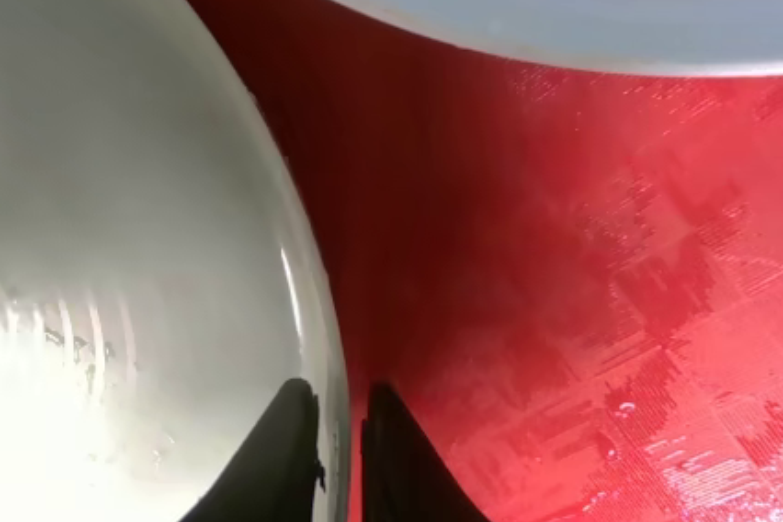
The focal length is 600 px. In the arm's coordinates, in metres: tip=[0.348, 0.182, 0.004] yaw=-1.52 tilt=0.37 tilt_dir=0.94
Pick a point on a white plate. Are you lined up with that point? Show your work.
White plate: at (76, 274)
Spot straight below the gripper: (347, 385)
Offset right in the picture: about -0.053 m
Offset up in the picture: about 0.015 m
Picture right, in the arm's axes = (cos(yaw), sin(yaw)) = (cos(-1.52), sin(-1.52)) = (0.051, -0.999)
Picture up, in the arm's axes = (-sin(yaw), cos(yaw)) = (0.999, 0.051)
Move = offset right * picture right + offset up * picture up = -0.053 * (0.051, -0.999) + 0.015 * (0.999, 0.051) = (0.012, 0.054) m
Target = tip + move = (0.348, 0.182) + (0.012, 0.054) = (0.360, 0.236) m
Distance to move = sqrt(0.012^2 + 0.054^2) = 0.055 m
Lined up (within 0.02 m)? 0.055 >= 0.02, so no
